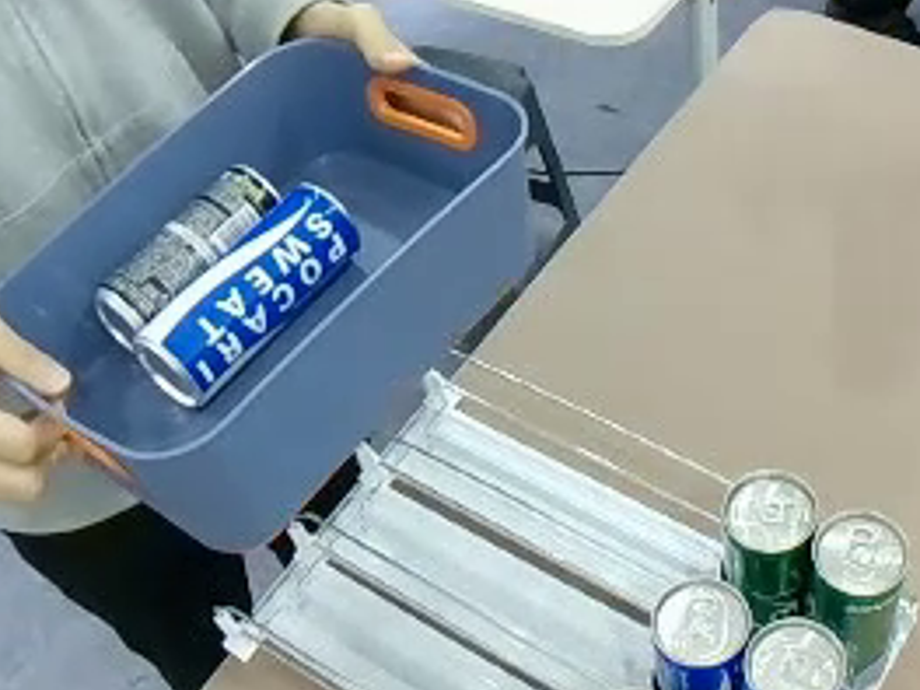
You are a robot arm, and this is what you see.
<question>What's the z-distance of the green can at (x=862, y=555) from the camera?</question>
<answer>Approximately 25.7 inches.</answer>
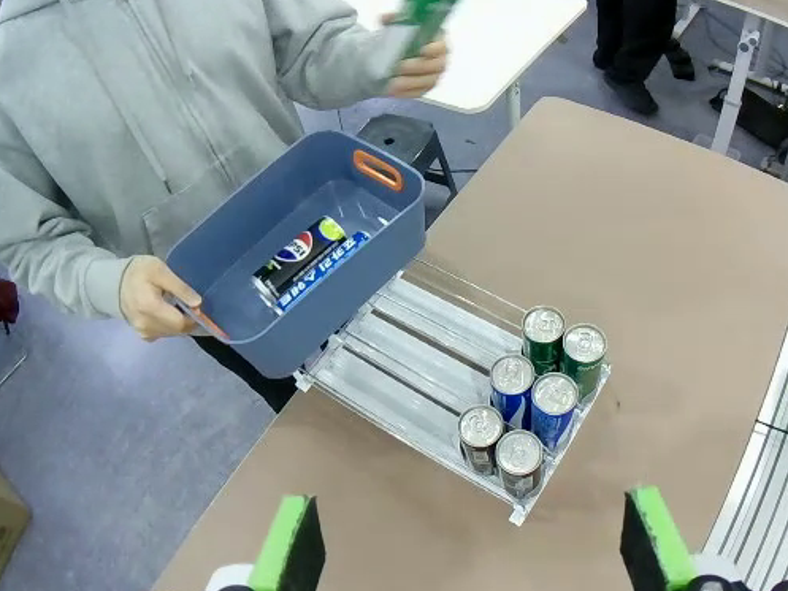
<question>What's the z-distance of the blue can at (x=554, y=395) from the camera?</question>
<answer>Approximately 24.5 inches.</answer>
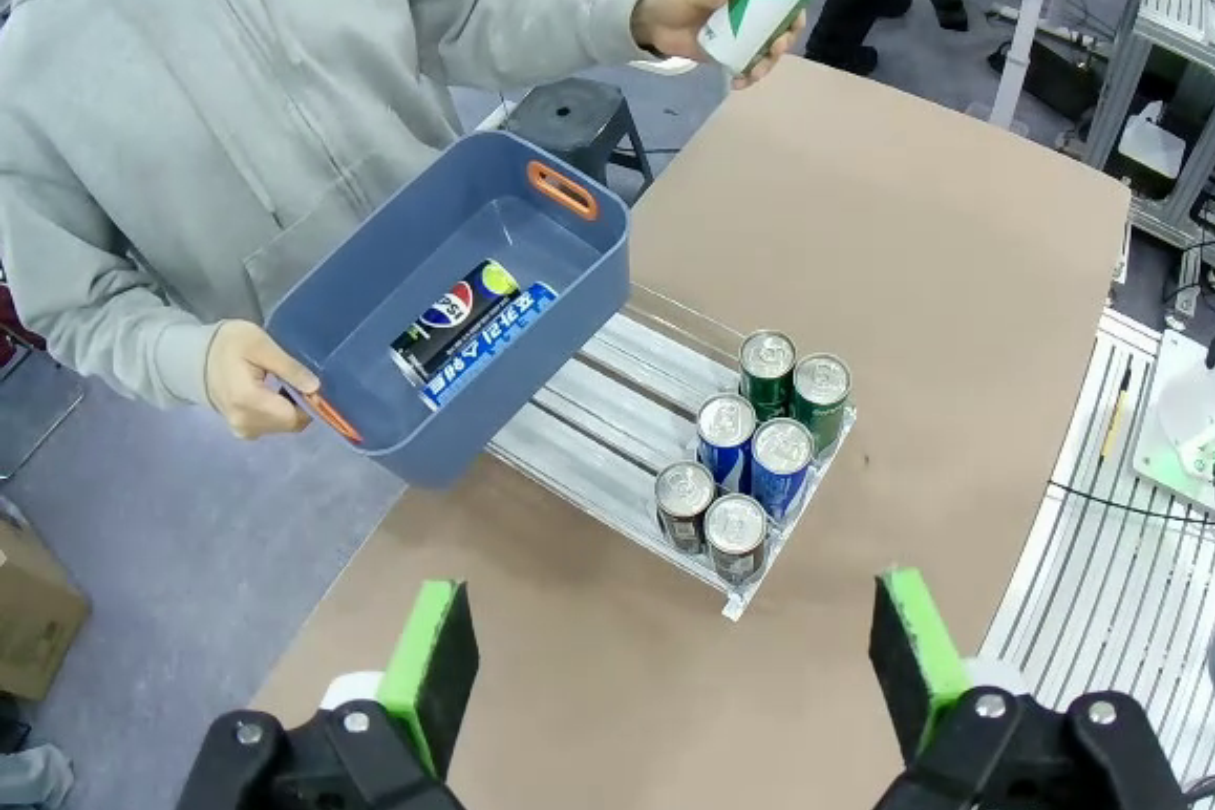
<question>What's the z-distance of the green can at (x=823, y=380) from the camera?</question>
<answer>Approximately 25.6 inches.</answer>
